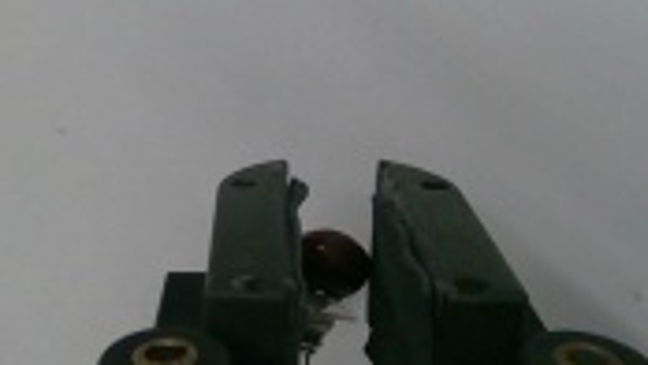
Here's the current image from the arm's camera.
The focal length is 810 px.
- What is the distance between the camera and pixel x=404, y=147?
- 0.155 metres
- Of the small dark reddish bead at x=337, y=262 and pixel x=225, y=65, which has the smaller depth?
- The small dark reddish bead at x=337, y=262
- Please report the distance between the lens and pixel x=459, y=117.
- 0.158 metres
- Give me the direct distance from the small dark reddish bead at x=337, y=262 to pixel x=225, y=65.
- 0.069 metres
- Depth reading at pixel x=482, y=91?
- 0.160 metres
- Calculate the distance from pixel x=459, y=117 to pixel x=642, y=202.
- 0.036 metres
- Estimate how far pixel x=482, y=91 lies from pixel x=404, y=147 in the physical scene.
- 0.020 metres
- distance camera pixel x=132, y=232
- 0.149 metres
